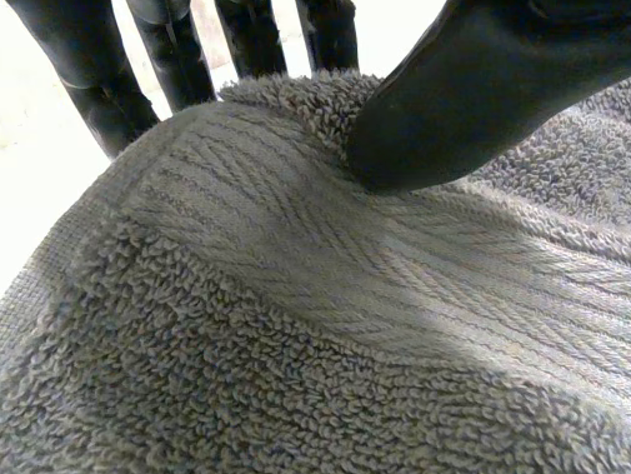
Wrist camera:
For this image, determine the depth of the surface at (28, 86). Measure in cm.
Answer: I'd estimate 57.6 cm.
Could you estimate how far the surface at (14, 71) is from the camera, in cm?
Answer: 56.5 cm, roughly.
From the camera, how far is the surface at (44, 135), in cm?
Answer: It's about 59.7 cm away.
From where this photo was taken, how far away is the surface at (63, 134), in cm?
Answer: About 58.1 cm.
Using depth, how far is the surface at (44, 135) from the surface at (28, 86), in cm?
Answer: Around 5.8 cm.
